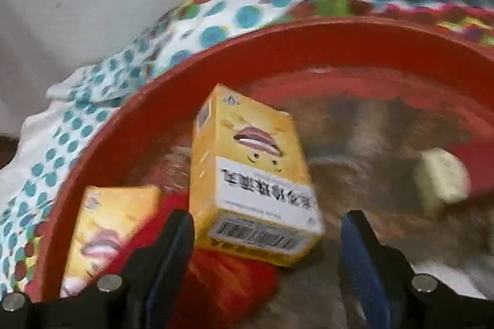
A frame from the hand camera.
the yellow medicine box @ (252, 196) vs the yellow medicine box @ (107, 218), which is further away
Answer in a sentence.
Between the yellow medicine box @ (252, 196) and the yellow medicine box @ (107, 218), the one lying at greater depth is the yellow medicine box @ (107, 218).
